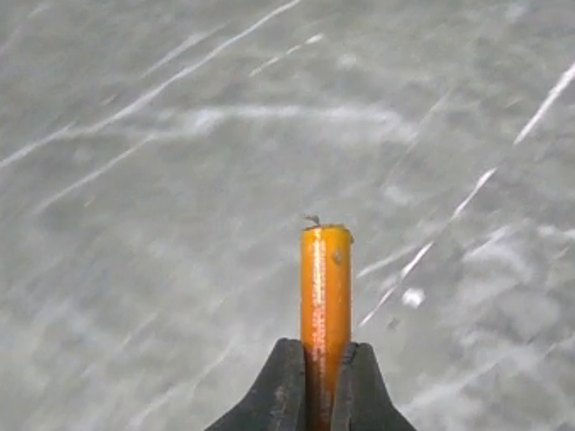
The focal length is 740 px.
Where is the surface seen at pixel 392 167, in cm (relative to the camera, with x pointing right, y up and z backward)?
(4.3, 1.9, -29.7)

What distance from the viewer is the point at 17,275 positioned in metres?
0.311

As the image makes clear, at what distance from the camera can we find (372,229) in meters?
0.287

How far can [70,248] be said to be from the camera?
31.2 centimetres

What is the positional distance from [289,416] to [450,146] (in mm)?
213

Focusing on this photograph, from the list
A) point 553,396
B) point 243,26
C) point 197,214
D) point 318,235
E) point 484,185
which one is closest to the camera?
point 318,235

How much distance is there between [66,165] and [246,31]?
9.9 centimetres

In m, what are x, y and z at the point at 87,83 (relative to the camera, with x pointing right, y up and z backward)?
(-0.089, 0.059, -0.347)

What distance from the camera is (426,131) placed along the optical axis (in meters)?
0.300

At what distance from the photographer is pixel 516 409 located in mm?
247

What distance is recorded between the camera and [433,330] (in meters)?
0.265

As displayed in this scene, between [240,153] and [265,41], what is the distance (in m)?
0.057

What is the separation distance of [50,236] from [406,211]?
0.486 ft

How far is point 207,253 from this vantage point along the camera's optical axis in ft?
0.977

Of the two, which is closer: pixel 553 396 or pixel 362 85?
pixel 553 396

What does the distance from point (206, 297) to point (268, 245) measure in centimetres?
3.2

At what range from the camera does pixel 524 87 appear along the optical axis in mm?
300

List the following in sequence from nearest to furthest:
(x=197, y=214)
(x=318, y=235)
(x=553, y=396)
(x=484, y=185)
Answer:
(x=318, y=235) → (x=553, y=396) → (x=484, y=185) → (x=197, y=214)

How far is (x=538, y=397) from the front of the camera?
9.70 inches

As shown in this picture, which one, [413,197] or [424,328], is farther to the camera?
[413,197]

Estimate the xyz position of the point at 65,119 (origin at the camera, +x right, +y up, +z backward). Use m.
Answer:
(-0.098, 0.042, -0.341)

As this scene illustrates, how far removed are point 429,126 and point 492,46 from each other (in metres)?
0.046

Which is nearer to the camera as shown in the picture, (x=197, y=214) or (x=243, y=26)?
(x=197, y=214)
